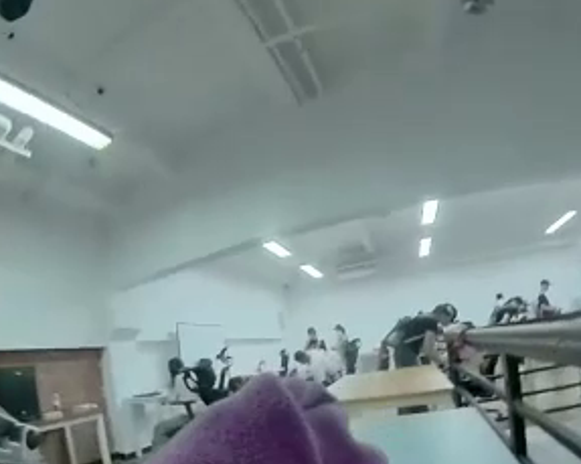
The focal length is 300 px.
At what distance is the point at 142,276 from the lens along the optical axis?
136.25 inches

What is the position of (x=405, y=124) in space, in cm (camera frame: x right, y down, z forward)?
(100.7, -99.8, 272.5)

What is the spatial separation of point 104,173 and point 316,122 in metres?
2.474

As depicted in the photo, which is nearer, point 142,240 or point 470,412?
point 470,412

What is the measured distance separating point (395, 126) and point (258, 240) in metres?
1.646

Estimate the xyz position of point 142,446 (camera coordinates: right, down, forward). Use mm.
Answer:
(-1881, 2477, 2877)

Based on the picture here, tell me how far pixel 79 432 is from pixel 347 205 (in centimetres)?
368.7

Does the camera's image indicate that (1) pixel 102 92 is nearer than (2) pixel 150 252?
Yes

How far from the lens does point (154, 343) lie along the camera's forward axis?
3.954m

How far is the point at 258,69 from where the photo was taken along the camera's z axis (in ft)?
9.164

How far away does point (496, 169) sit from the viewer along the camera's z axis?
7.808 ft

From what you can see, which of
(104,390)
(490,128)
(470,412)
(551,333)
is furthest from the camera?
(104,390)

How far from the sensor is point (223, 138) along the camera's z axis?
3462mm

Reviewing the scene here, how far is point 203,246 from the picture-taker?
3228 millimetres

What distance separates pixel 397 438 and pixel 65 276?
12.496 ft

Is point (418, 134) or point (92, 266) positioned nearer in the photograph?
point (418, 134)

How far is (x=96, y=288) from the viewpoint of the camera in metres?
3.439

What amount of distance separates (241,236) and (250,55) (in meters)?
1.631

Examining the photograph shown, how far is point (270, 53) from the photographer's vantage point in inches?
102.03

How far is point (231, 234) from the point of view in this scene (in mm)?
3121

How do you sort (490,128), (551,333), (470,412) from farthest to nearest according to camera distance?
(490,128) > (470,412) > (551,333)

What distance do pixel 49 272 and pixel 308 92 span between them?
10.879 feet

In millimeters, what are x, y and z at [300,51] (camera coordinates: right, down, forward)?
(75, -1561, 2627)
